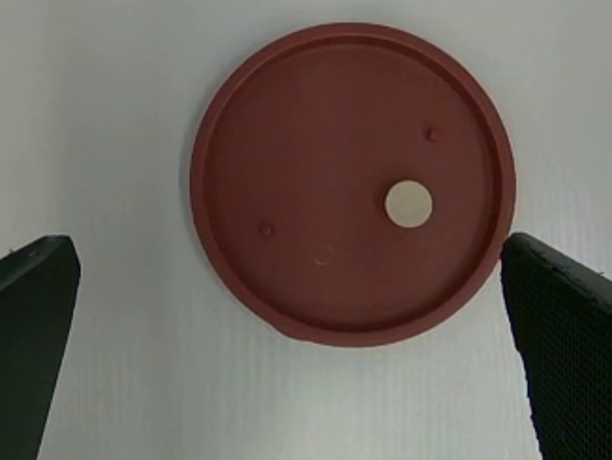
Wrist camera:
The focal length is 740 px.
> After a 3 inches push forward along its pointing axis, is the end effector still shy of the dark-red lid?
yes
